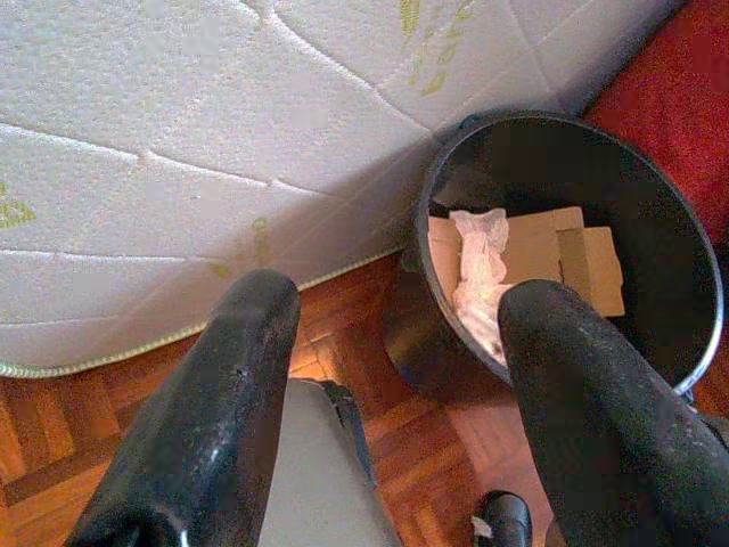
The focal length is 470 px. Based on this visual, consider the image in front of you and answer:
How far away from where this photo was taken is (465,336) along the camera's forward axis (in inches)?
12.89

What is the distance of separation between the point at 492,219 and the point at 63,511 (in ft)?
1.81

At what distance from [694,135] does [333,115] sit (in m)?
0.33

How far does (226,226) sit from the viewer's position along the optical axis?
36.2 centimetres

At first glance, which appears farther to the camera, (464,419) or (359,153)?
(464,419)

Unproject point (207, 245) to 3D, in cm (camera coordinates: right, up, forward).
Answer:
(-13.1, 2.6, 37.7)

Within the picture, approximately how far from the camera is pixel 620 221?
47.3 cm

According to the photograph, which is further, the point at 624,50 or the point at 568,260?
the point at 568,260

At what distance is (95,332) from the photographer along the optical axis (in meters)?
0.43

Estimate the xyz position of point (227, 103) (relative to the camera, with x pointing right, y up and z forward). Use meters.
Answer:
(-0.075, 0.093, 0.245)

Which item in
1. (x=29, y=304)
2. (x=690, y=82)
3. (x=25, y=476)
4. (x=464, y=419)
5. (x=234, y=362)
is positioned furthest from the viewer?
(x=464, y=419)

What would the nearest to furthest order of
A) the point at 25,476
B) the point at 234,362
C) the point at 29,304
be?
1. the point at 234,362
2. the point at 29,304
3. the point at 25,476

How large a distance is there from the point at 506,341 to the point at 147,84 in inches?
7.96

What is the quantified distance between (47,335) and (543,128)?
0.49 meters

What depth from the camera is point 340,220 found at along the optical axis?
455 mm

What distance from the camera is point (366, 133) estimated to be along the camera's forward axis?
1.106 ft

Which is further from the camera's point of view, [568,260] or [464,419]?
[464,419]

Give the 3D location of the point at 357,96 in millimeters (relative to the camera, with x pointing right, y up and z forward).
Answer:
(-7, 115, 293)

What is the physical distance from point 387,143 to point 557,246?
243 mm

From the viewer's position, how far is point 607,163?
0.45m

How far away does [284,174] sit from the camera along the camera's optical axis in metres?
0.34

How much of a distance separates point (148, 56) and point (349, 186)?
0.21 metres

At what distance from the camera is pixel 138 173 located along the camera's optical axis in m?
0.26
